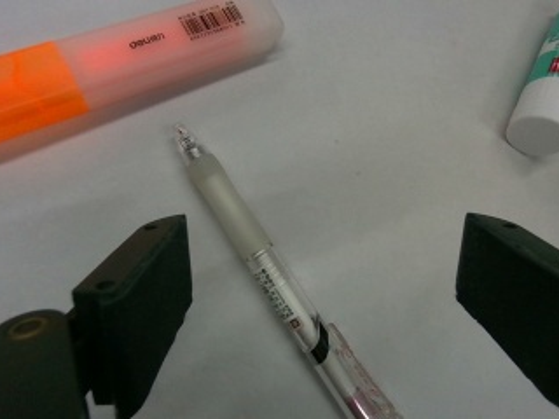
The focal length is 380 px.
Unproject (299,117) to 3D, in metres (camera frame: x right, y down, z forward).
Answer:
(0.009, -0.038, 0.159)

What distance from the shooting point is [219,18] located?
14.5 cm

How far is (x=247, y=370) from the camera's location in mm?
131

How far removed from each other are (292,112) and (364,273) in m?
0.072

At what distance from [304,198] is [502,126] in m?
0.110

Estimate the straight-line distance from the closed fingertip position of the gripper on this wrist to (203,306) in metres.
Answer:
0.052

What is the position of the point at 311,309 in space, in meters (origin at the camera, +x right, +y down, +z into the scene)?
(0.012, 0.036, 0.136)

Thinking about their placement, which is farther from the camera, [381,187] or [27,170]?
[381,187]

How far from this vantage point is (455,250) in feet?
0.521

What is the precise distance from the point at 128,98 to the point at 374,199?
104 millimetres

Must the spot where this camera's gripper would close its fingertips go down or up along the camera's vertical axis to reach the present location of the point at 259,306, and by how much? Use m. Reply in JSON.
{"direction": "down", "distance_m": 0.027}

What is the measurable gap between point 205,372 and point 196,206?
58mm

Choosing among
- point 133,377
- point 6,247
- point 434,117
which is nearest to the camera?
point 133,377

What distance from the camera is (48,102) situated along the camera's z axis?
0.126 m

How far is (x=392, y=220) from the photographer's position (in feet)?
0.512

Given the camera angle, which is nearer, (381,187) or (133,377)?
(133,377)

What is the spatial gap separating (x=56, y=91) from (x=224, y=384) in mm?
112

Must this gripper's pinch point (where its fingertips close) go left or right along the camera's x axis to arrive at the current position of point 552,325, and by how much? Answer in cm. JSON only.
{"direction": "right", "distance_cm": 3.6}

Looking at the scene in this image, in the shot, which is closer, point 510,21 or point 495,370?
point 495,370

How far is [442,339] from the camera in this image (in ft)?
0.486

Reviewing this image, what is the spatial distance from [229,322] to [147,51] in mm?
100

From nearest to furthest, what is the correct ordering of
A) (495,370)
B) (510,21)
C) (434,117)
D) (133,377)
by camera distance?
(133,377)
(495,370)
(434,117)
(510,21)

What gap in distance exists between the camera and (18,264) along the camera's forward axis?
0.409 feet

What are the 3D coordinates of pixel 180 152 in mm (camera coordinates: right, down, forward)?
(-37, -21, 143)

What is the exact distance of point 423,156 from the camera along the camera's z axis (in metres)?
0.167

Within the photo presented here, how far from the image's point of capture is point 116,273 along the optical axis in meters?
0.070

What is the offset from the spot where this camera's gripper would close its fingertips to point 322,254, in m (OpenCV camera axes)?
(0.002, 0.010, 0.034)
